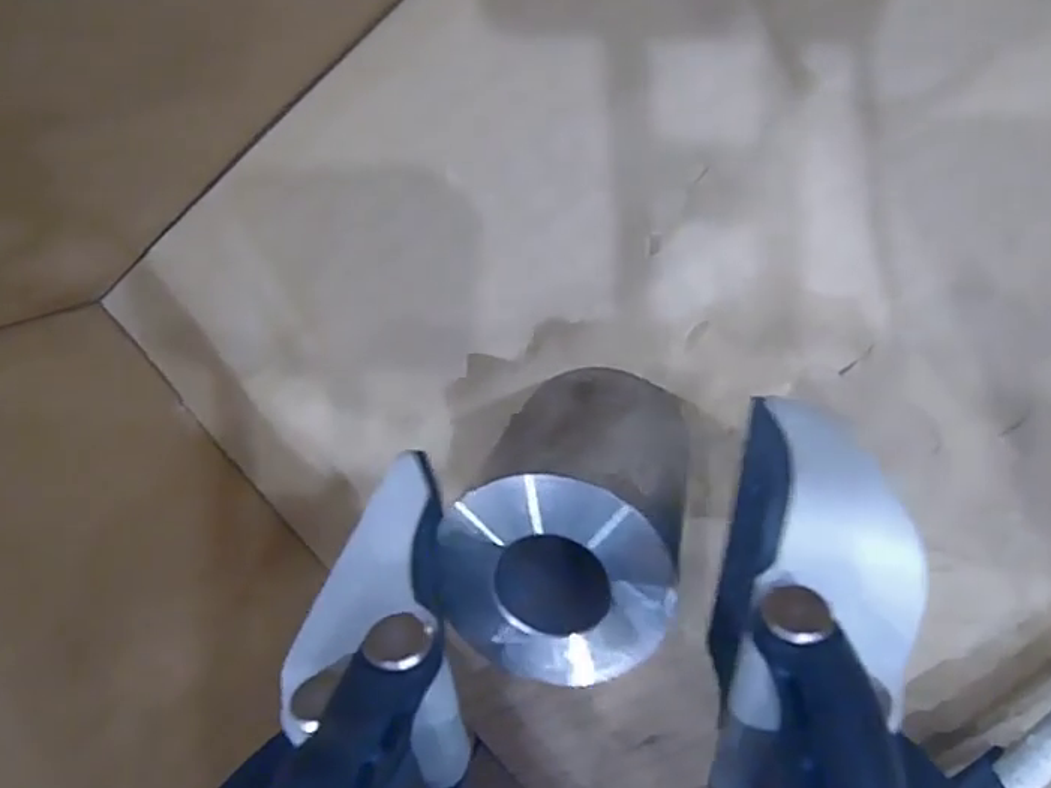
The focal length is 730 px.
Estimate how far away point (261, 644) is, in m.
0.167
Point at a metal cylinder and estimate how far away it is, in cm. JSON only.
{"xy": [571, 565], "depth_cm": 11.5}
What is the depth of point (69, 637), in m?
0.135
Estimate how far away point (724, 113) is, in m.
0.131
